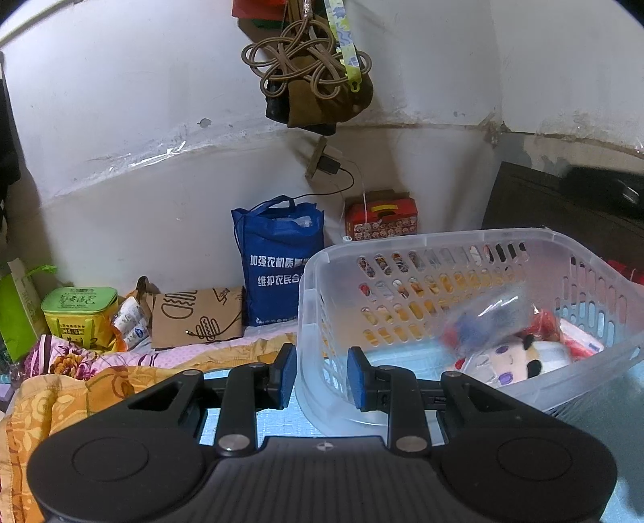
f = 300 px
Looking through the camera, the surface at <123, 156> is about 0.68 m away.
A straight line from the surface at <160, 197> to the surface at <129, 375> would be 0.52 m long.
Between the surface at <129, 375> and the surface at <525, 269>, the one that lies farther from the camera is the surface at <129, 375>.
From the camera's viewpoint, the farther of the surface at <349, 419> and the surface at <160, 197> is the surface at <160, 197>.
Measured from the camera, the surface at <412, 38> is 0.76 m away.
